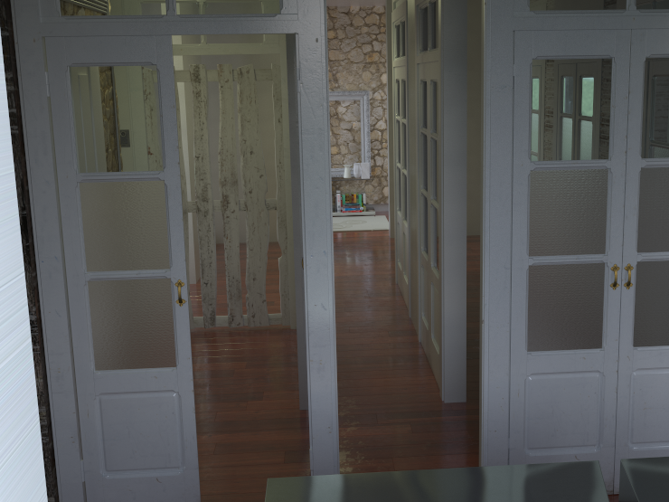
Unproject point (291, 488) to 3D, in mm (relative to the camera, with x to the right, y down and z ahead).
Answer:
(-140, 787, 2693)

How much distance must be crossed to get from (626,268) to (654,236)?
0.19 m

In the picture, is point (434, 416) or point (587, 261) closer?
point (587, 261)

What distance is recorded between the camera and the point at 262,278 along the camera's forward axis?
21.3 feet

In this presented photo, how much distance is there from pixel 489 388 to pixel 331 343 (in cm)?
76

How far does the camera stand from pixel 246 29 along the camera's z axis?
3.32 m

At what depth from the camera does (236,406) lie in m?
5.05

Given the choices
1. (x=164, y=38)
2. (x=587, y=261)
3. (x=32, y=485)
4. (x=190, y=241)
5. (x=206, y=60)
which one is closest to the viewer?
(x=32, y=485)

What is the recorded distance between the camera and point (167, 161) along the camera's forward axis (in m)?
3.44

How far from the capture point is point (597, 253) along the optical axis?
141 inches

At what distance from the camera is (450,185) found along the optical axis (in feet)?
15.4

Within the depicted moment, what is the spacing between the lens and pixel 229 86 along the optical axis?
6.17 m

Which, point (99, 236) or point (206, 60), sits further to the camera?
point (206, 60)

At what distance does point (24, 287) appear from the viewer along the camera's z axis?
0.59 m

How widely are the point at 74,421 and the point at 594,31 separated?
2853mm

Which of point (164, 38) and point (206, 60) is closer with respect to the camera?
point (164, 38)

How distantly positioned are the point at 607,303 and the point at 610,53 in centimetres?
112

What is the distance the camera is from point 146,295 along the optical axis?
11.7 ft

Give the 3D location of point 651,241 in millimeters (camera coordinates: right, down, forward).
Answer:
(1444, -45, 3574)

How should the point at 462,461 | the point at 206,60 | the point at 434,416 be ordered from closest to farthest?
the point at 462,461 → the point at 434,416 → the point at 206,60

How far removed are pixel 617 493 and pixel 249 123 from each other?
381 cm

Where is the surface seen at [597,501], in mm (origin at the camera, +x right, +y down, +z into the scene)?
(834, 795, 2525)

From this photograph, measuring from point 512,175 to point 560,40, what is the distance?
0.62 meters
